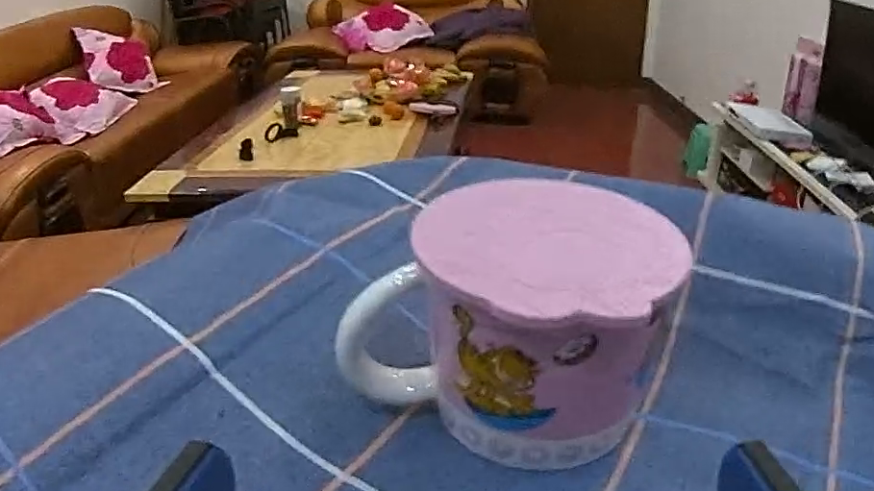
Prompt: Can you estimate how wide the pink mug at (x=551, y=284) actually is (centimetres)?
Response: 9.2

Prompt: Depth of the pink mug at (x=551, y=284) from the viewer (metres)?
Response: 0.184

